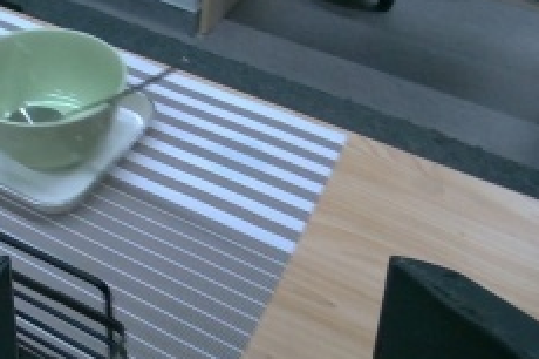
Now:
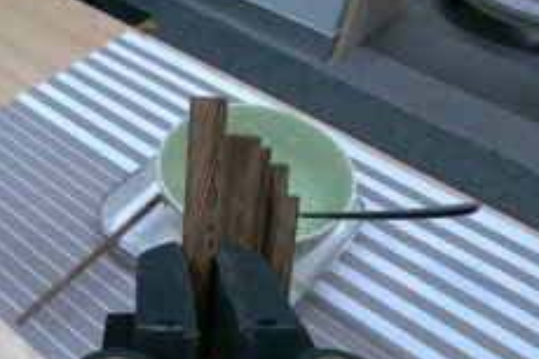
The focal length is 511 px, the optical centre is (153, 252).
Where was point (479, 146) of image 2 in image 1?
[334, 96]
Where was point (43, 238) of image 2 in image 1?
out of view
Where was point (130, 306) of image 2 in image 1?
out of view
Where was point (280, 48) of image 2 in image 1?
[150, 27]
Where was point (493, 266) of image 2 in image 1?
[265, 142]
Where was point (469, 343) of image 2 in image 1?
[242, 198]
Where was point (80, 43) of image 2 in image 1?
out of view
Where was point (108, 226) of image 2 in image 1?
out of view
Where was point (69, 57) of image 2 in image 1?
out of view
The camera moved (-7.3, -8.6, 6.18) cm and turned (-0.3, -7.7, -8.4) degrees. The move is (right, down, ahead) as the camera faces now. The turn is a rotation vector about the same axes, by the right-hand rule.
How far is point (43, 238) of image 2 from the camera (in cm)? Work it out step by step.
In image 1: out of view, so can't triangulate
Depth by eye: about 36.2 cm
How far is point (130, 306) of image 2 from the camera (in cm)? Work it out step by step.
In image 1: out of view, so can't triangulate
Depth by eye: about 33.0 cm
